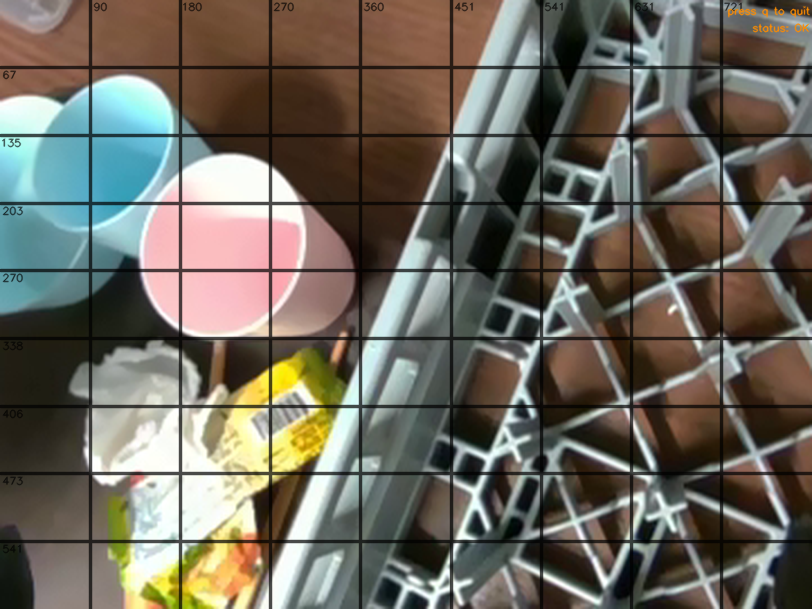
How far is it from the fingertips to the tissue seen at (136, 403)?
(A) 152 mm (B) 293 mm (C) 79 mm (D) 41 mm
B
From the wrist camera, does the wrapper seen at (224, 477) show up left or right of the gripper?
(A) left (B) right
A
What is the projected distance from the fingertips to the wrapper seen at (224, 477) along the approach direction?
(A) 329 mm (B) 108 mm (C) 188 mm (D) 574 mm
C
